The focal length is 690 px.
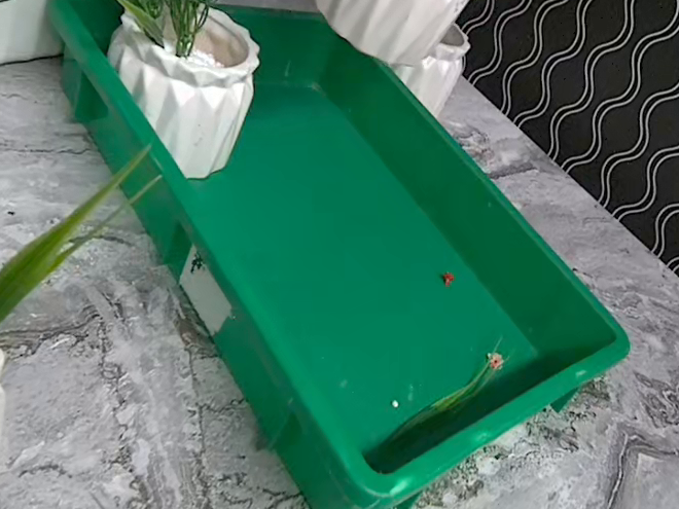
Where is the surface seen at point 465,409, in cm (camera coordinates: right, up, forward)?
(8.2, -9.2, 43.3)

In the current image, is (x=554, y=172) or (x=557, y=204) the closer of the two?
(x=557, y=204)

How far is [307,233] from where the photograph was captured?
1.623 feet

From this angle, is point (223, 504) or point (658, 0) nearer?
point (223, 504)

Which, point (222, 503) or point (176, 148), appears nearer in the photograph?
point (222, 503)

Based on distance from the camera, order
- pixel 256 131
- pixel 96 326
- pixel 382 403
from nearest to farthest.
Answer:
pixel 96 326 → pixel 382 403 → pixel 256 131

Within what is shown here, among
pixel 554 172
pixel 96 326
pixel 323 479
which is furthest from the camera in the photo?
pixel 554 172

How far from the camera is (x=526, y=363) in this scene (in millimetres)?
481

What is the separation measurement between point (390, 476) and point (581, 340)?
0.719ft

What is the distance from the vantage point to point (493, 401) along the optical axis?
44.4 centimetres

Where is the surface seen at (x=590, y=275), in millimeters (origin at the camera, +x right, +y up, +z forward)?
(232, -17, 604)

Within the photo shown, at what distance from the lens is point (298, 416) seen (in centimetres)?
32.6

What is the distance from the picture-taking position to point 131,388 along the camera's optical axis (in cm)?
36.9

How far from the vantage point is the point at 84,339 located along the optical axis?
0.380 m

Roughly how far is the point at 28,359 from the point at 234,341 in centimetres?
9.3

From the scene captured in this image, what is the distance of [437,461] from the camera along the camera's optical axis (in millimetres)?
320

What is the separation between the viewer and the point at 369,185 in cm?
56.2

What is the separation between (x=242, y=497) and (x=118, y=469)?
5.6 cm

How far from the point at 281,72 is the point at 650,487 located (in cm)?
42.7

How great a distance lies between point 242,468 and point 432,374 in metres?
0.140

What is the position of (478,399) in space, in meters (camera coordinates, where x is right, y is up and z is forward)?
(0.093, -0.088, 0.443)

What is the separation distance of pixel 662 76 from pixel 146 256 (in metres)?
0.539

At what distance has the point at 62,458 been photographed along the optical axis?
0.335 m
